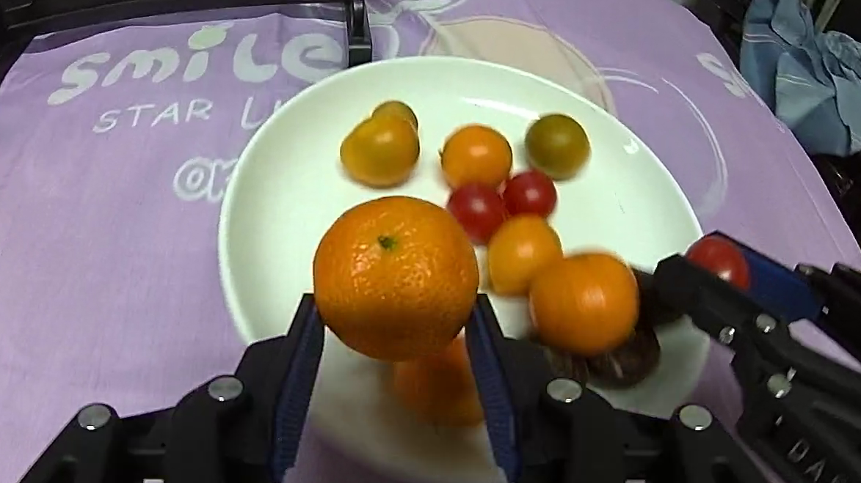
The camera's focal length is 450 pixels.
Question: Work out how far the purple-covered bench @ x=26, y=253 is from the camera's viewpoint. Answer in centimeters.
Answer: Maybe 19.1 cm.

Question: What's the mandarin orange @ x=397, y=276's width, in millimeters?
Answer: Close to 42 mm.

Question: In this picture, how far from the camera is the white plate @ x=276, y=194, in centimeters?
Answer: It's about 22.2 cm away.

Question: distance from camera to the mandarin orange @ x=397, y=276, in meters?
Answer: Close to 0.102 m.

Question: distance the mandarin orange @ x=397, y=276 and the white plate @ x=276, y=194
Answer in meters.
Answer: Looks like 0.135 m.

